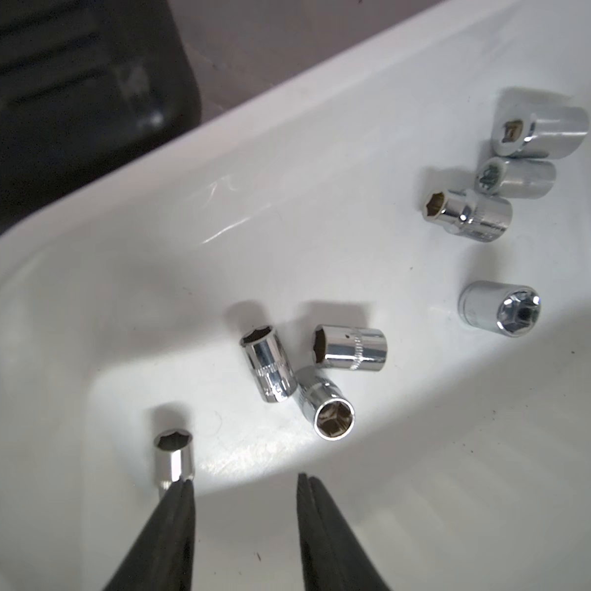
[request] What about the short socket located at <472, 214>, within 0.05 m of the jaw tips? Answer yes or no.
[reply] no
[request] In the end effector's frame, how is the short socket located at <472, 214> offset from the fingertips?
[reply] 0.085 m to the right, 0.060 m up, 0.066 m forward
